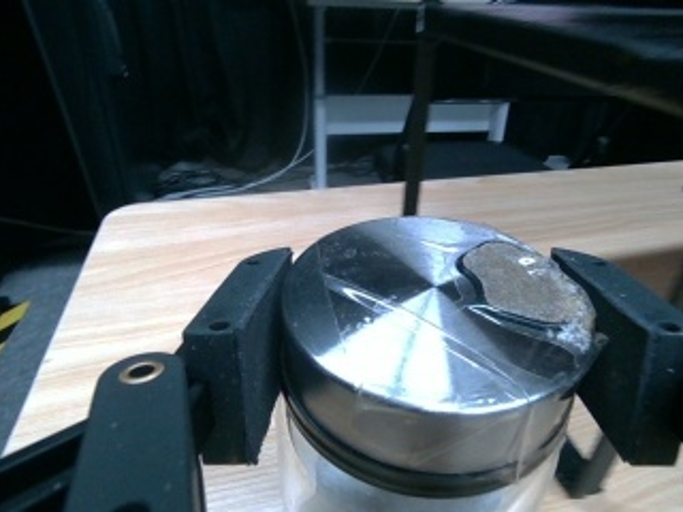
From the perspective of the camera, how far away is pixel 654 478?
0.496ft

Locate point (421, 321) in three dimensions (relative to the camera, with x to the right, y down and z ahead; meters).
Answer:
(0.013, 0.011, 0.076)

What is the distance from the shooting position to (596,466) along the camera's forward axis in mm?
142

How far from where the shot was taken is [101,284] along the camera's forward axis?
0.245 meters

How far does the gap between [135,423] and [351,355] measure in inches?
1.18

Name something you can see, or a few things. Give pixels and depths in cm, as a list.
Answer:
- brushed metal lid (434, 342): 7.1 cm

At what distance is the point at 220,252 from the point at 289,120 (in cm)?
120.6

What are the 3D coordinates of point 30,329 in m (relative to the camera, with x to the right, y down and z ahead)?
(-0.706, 0.168, 1.103)

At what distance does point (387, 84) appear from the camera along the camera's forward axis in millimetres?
1389

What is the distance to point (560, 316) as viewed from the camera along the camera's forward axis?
0.249ft

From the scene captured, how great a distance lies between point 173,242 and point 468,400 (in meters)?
0.252

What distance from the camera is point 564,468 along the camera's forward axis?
154 millimetres

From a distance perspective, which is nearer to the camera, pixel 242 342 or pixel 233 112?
pixel 242 342

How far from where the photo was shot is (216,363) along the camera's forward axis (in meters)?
0.071

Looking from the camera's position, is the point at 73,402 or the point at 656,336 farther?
the point at 73,402

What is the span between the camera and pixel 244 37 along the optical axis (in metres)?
1.276

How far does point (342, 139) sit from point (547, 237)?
118.5cm

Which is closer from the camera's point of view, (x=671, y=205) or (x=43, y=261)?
(x=671, y=205)
